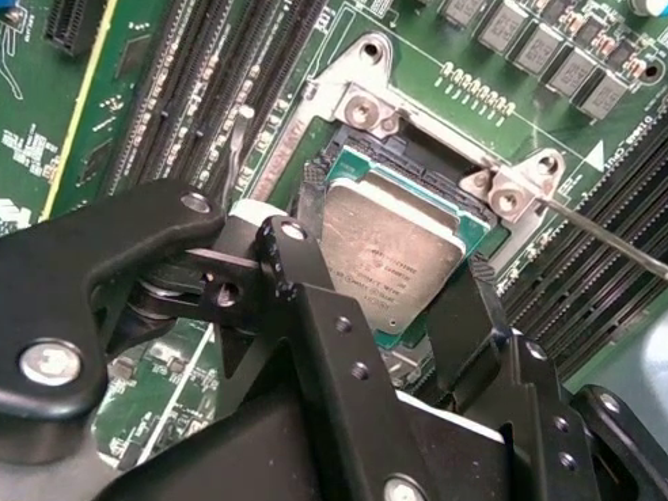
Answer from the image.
* **distance from camera to the locking lever seen at [651, 265]:** 0.10 meters.
* **camera range to the point at [151, 284]:** 0.10 meters.
* **sensor-to-point at [618, 137] distance:** 0.14 meters.
